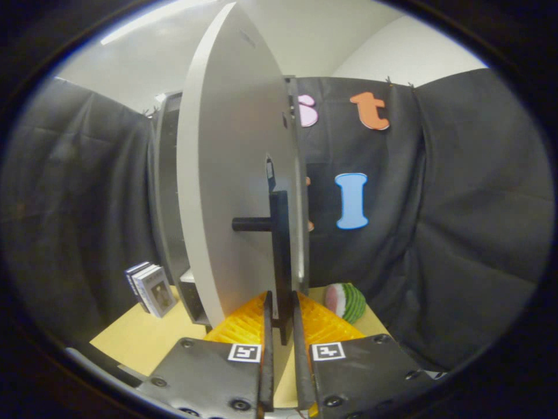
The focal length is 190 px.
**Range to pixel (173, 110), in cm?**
40.8

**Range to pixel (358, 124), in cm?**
81.2

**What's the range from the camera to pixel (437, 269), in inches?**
26.5

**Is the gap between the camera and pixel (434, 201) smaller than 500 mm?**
No.

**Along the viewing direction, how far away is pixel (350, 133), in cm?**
82.8

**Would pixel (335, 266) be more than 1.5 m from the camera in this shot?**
No.

